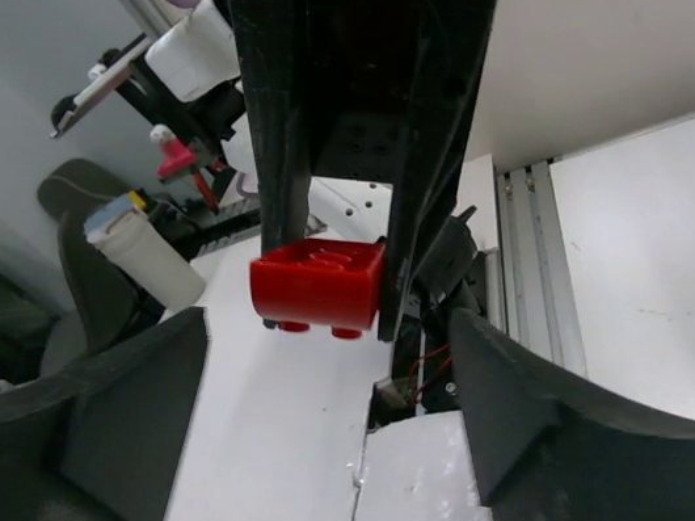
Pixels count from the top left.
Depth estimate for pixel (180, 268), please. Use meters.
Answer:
I'd say 0.857 meters.
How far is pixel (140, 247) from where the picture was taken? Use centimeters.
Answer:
80.1 centimeters from the camera.
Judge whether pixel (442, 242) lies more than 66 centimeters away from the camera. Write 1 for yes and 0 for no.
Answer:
0
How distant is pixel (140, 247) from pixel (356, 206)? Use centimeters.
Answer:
Just about 46.8 centimeters.
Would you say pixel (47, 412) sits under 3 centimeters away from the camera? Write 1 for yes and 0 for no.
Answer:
0
